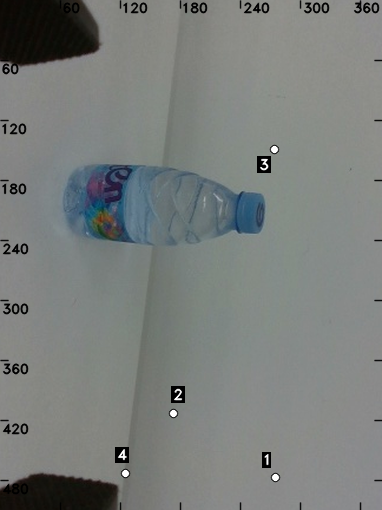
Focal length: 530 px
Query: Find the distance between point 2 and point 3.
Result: Around 0.339 m.
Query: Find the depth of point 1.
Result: Around 0.603 m.
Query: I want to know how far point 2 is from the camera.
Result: Around 0.654 m.
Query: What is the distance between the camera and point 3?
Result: Around 0.619 m.
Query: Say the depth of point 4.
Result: Around 0.674 m.
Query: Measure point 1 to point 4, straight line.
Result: Around 0.191 m.
